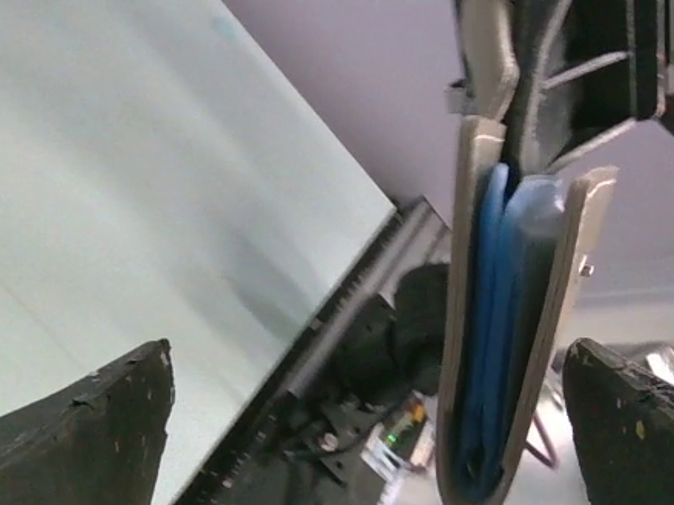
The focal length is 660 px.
the spot at 94,166 vs the spot at 510,433 nearer camera:
The spot at 510,433.
the spot at 103,246 vs the spot at 54,384 nearer camera:
The spot at 54,384.
the spot at 274,13 vs the spot at 174,343 nearer camera:
The spot at 174,343.
straight-line distance the spot at 103,246 to the spot at 274,13:
41.5 cm.
